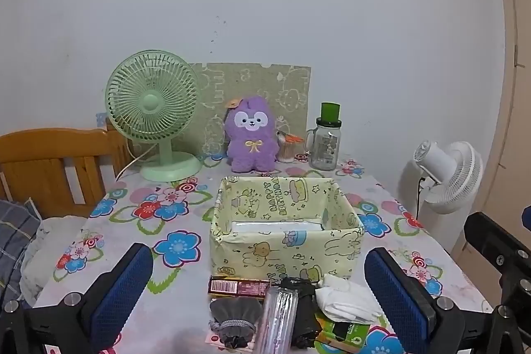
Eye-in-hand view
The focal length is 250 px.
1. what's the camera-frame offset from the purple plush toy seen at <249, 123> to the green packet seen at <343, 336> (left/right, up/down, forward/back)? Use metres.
right 0.118 m, then down 0.314 m, then back 0.442 m
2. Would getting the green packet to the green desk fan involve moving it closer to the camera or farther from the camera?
farther
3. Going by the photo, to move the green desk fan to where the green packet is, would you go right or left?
right
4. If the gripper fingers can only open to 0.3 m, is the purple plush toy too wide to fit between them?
no
